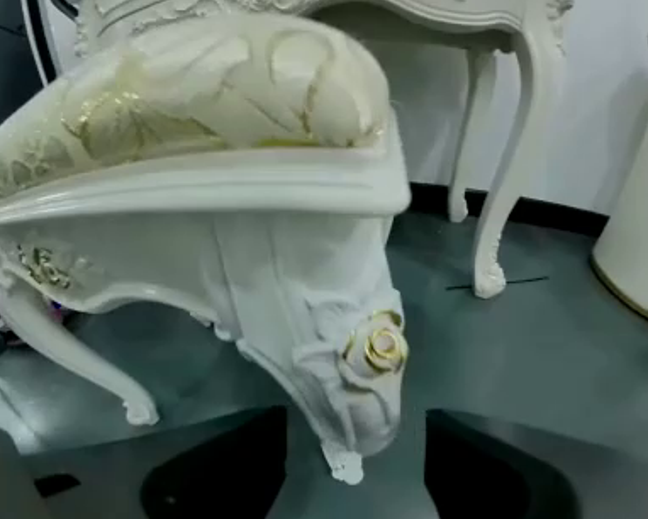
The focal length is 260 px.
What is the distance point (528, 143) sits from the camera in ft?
1.114

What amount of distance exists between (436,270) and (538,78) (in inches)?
17.04

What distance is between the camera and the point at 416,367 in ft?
1.333

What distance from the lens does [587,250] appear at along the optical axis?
0.627m

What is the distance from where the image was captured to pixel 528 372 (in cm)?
37.0

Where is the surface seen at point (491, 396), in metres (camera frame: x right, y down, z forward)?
(0.289, 0.234, 0.351)

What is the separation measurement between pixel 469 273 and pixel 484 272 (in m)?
0.075

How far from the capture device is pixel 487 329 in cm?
44.7

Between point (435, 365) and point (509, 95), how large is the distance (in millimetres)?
781

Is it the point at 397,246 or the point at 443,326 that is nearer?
the point at 443,326

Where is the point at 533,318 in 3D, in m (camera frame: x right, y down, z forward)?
(0.467, 0.122, 0.454)

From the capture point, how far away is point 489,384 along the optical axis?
0.366 m

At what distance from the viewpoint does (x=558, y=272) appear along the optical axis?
55.6 centimetres

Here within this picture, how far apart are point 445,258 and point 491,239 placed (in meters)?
0.151

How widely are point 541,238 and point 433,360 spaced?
62.7cm

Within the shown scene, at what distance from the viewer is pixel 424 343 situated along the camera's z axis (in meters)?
0.438

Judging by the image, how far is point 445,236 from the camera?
669 millimetres

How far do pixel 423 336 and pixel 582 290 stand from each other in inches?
20.75

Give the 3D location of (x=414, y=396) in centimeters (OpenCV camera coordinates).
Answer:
(14.8, 22.4, 36.9)
